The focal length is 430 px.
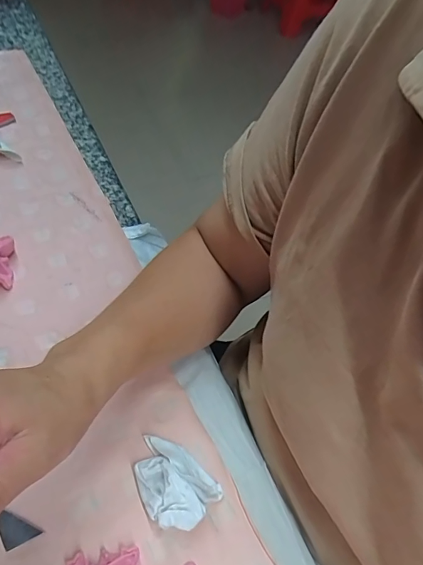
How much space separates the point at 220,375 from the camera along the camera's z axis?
1.217 feet

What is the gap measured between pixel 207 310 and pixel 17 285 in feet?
0.62

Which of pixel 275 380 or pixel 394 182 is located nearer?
pixel 394 182

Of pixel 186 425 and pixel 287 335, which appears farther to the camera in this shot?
pixel 186 425

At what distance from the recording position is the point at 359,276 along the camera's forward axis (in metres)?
0.23

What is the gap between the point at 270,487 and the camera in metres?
0.31

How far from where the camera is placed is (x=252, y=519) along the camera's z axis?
0.29 meters

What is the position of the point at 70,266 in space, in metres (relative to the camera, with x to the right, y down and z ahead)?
(-0.141, -0.015, 0.414)

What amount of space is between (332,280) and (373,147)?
6.6cm

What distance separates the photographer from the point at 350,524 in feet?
0.81

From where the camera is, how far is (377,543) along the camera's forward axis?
0.23 metres

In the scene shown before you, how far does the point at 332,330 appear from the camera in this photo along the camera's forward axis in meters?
0.25

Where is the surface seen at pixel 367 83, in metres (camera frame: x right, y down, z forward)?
(0.069, -0.088, 0.214)

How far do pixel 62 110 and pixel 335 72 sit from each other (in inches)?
18.74

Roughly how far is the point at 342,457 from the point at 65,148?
0.47 meters

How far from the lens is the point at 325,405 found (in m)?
0.26

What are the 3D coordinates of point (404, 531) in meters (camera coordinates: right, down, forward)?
(0.098, 0.127, 0.217)

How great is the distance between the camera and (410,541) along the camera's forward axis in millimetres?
214

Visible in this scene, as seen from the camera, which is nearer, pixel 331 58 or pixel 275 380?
pixel 331 58

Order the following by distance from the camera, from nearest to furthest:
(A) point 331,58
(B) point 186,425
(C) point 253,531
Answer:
(A) point 331,58
(C) point 253,531
(B) point 186,425

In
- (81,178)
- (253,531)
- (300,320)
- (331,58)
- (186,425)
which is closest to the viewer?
(331,58)

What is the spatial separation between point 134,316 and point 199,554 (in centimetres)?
17.0

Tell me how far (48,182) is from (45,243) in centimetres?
10.4
